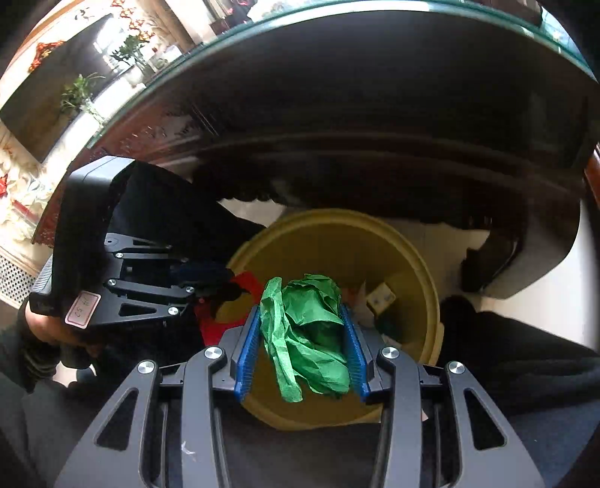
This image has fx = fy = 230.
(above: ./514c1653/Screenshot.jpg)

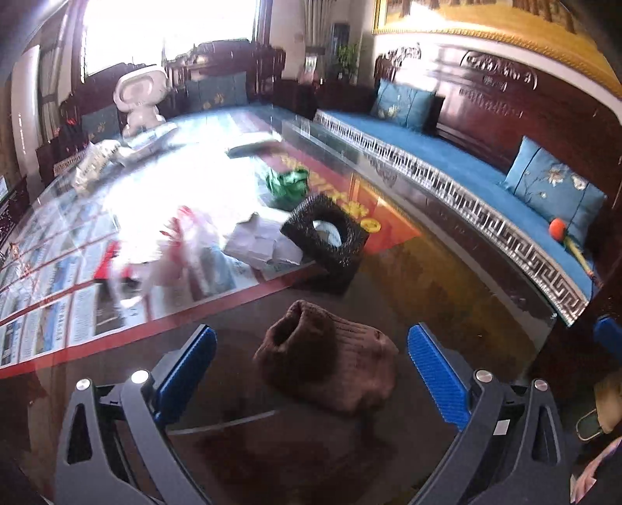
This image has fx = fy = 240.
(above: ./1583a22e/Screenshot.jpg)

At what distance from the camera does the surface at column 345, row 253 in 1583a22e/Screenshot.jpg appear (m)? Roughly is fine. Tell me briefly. 0.20 meters.
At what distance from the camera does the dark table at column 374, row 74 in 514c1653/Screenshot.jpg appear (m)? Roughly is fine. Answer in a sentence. It's roughly 0.14 meters from the lens.
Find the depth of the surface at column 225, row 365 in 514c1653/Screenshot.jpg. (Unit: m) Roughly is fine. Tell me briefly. Approximately 0.07 meters.
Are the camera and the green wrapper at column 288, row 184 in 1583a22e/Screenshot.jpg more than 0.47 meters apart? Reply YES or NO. NO
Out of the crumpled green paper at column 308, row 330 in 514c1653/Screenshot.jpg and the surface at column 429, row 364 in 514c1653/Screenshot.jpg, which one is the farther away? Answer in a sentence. That would be the surface at column 429, row 364 in 514c1653/Screenshot.jpg.
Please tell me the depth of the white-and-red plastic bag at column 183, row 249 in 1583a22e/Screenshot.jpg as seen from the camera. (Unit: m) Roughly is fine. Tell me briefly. Somewhere near 0.17 meters.
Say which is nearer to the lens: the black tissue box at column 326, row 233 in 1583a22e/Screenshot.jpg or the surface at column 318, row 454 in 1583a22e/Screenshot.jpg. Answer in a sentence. The surface at column 318, row 454 in 1583a22e/Screenshot.jpg is the nearer one.
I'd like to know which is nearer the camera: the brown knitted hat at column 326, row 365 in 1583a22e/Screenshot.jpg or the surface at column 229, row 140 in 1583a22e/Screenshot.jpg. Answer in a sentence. The brown knitted hat at column 326, row 365 in 1583a22e/Screenshot.jpg is in front.
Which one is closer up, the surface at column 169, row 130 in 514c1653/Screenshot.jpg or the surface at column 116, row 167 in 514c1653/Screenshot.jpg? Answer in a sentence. The surface at column 116, row 167 in 514c1653/Screenshot.jpg is the nearer one.
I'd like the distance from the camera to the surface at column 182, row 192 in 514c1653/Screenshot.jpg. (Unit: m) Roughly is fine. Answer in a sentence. It's about 0.30 meters away.
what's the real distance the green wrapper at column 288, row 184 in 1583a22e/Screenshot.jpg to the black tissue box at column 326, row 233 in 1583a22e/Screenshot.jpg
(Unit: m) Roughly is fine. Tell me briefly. 0.09 meters or so.
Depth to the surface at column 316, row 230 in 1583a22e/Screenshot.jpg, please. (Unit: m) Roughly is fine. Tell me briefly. 0.21 meters from the camera.
